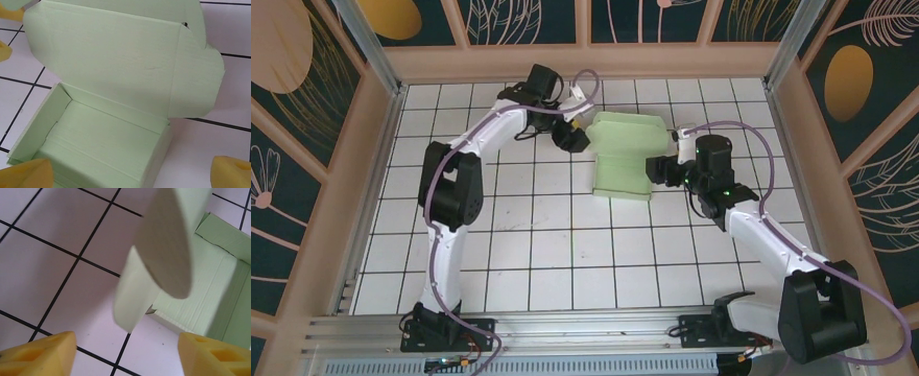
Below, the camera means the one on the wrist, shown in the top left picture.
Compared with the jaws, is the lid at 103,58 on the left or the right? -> left
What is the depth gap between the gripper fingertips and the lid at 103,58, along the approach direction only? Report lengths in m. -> 0.136
